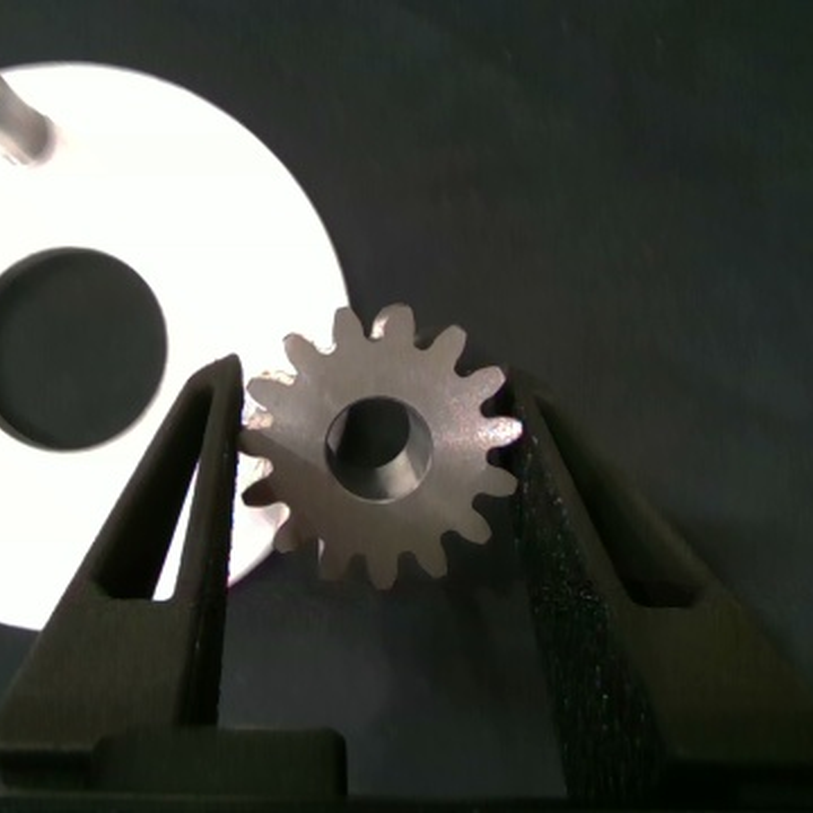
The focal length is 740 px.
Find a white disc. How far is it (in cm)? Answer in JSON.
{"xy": [159, 188], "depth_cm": 17.1}
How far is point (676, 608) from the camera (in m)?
0.08
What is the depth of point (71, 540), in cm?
17.5
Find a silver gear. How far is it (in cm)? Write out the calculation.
Position in the image: (380, 511)
Edges: (369, 573), (392, 306)
Size in the image = √((392 - 369)² + (573 - 306)²) = 268 px
Physical size ≈ 4.0 cm
Distance from the camera = focal length × physical size / size in the image = 740 × 4.0 / 268 = 11.0 cm
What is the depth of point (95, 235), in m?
0.17
